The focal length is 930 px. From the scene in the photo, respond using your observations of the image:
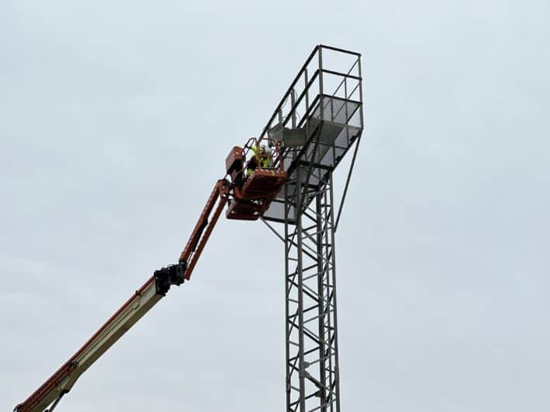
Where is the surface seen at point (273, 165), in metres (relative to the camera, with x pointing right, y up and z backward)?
(-0.05, 1.23, -28.39)

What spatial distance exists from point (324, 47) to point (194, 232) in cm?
749

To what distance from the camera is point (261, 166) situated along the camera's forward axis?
28015 millimetres

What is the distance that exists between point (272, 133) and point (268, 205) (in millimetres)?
2636

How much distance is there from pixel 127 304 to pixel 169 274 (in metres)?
2.45

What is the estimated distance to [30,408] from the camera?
34005 mm

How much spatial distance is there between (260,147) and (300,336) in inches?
233

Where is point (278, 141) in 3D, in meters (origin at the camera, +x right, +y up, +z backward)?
(0.10, 1.98, -28.59)

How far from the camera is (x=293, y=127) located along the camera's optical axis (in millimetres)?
28971

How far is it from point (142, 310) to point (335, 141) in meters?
8.97

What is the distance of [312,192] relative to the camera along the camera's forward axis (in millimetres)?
29363

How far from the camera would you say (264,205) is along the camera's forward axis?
95.9 ft

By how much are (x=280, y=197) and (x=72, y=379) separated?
35.7 feet

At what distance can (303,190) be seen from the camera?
95.4 ft

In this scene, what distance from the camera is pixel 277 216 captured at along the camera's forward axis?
3036 cm

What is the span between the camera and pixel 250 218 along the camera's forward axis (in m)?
29.8

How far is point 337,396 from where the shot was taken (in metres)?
26.7

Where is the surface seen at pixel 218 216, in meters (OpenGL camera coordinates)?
(-1.87, -0.34, -30.46)
